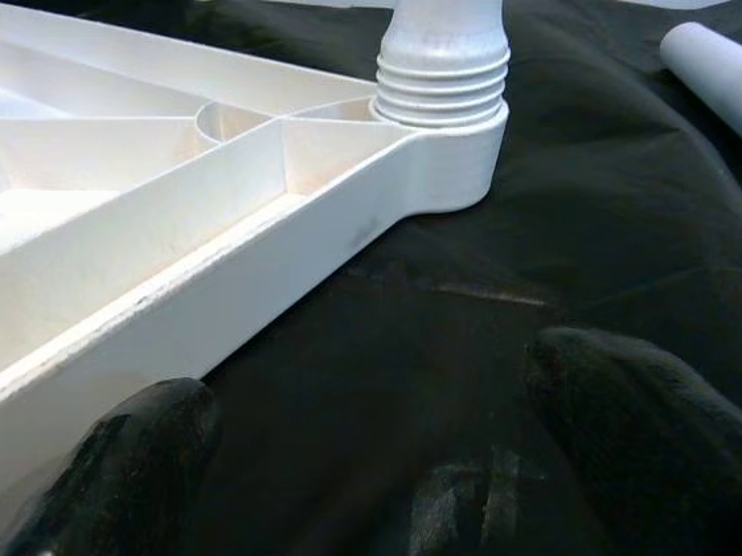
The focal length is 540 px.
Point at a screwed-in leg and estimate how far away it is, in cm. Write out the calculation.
Location: (439, 60)
Edges: (377, 64), (507, 64)
Span in the image = 507 - 377 = 130 px
Real span ~ 4.6 cm
Distance from the camera = focal length * real span / span in the image = 540 * 4.6 / 130 = 19.1 cm
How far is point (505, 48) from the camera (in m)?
0.190
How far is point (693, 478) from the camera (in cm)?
6.3
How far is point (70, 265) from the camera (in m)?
0.142
